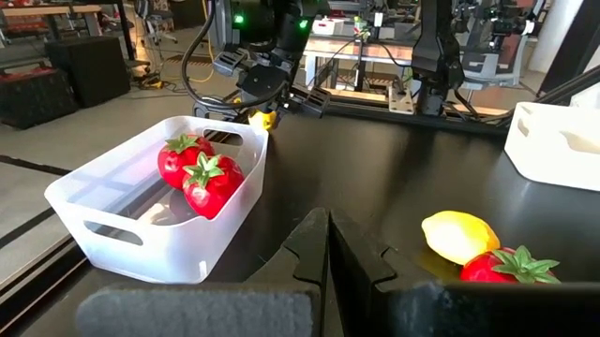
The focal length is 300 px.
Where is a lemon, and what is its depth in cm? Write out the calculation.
Position in the image: (461, 237)
Endpoints: (430, 248), (485, 223)
Size in pixels = sqrt((485 - 430)^2 + (248 - 223)^2) = 60 px
True size ≈ 5.6 cm
Depth = focal length * true size / size in pixels = 300 * 5.6 / 60 = 28.0 cm
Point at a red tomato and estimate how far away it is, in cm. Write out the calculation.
Position in the image: (178, 154)
Endpoints: (162, 177), (200, 137)
Size in pixels = sqrt((200 - 162)^2 + (177 - 137)^2) = 55 px
True size ≈ 6.4 cm
Depth = focal length * true size / size in pixels = 300 * 6.4 / 55 = 34.9 cm
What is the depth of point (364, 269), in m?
0.064
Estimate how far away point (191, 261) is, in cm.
25.4
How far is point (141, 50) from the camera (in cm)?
446.0
